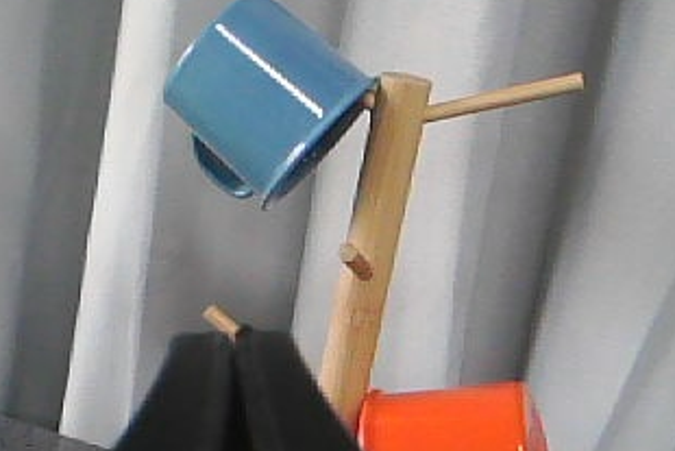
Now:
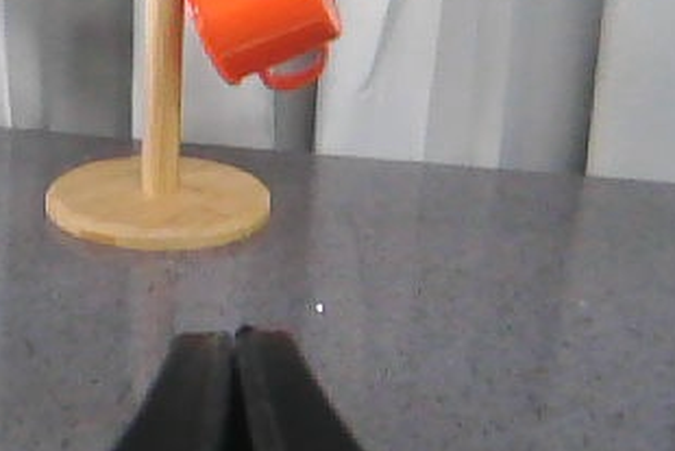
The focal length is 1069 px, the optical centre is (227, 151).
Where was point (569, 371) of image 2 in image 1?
out of view
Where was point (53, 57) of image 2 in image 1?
hidden
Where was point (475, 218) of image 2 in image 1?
out of view
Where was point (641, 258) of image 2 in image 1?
out of view
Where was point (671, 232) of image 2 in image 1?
out of view
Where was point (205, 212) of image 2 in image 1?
out of view
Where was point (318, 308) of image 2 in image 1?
out of view
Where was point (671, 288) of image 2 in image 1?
out of view
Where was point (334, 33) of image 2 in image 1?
out of view
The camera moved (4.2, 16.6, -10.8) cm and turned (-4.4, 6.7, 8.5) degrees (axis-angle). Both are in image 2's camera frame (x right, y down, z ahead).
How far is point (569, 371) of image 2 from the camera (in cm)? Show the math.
Match in image 1: out of view, so can't triangulate
Estimated depth ≈ 47.2 cm
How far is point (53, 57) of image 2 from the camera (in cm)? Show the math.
Match in image 1: hidden, so can't triangulate
Estimated depth ≈ 77.8 cm
